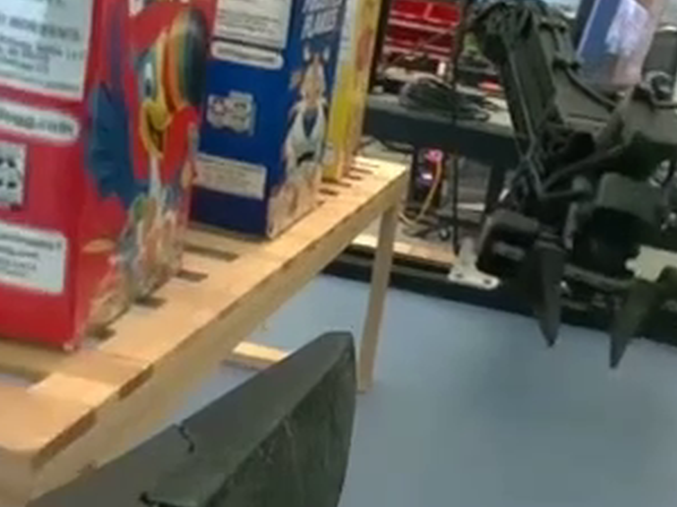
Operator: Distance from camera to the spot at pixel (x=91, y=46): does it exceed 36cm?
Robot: No
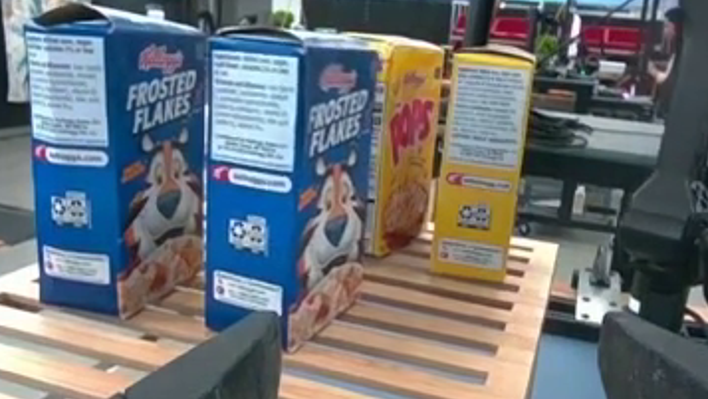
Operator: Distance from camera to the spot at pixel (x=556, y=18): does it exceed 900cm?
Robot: No
